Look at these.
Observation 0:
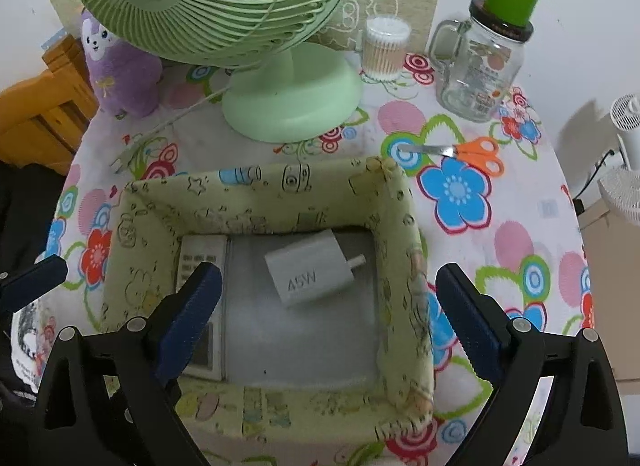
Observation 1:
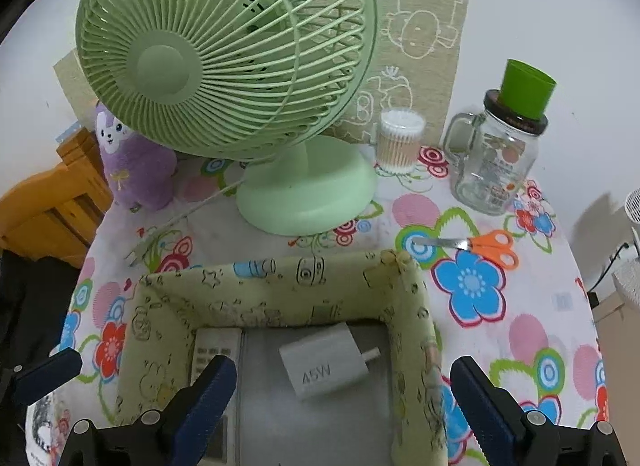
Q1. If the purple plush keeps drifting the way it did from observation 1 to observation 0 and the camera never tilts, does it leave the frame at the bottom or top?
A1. Top.

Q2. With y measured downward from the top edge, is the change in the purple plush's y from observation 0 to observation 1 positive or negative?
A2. Positive.

